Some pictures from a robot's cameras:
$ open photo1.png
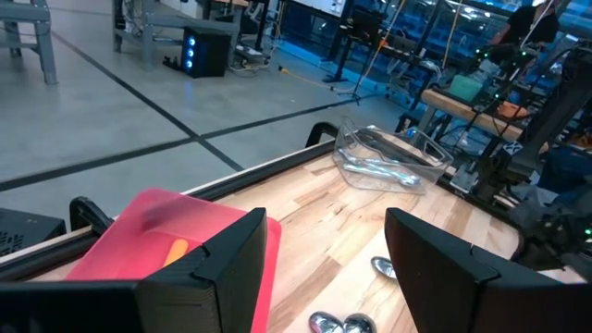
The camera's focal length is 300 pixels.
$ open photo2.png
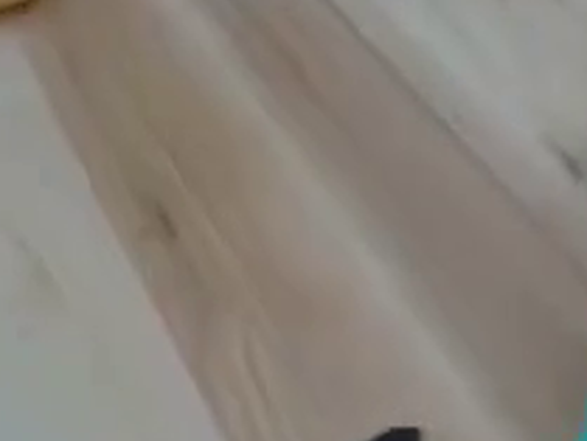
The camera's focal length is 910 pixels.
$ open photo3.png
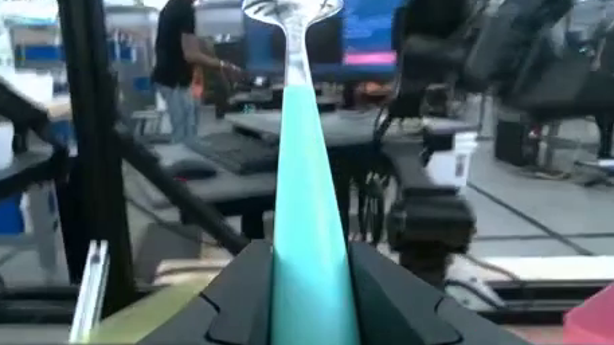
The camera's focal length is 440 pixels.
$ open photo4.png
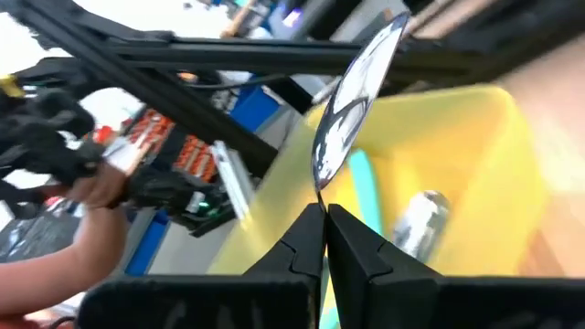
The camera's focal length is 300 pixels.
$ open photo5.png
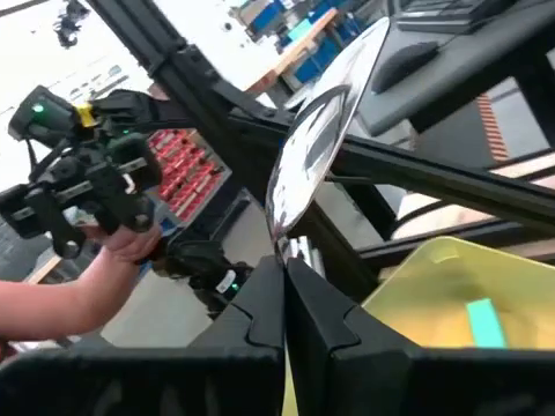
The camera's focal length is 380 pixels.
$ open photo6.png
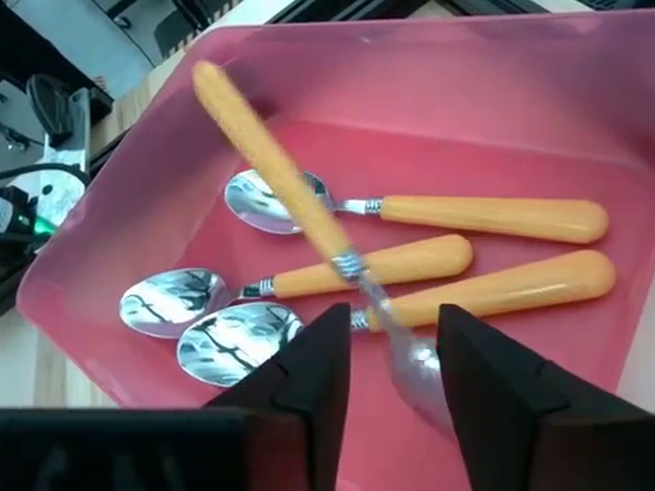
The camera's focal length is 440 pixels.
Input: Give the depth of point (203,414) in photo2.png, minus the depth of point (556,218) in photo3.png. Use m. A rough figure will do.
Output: -3.0 metres
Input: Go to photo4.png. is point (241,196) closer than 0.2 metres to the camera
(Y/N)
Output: N
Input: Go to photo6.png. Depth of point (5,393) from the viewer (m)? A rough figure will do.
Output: around 0.3 metres
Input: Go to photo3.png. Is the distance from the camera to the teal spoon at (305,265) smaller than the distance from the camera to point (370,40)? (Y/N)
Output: Y
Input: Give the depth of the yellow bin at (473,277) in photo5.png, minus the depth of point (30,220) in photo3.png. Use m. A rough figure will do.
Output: -1.4 metres
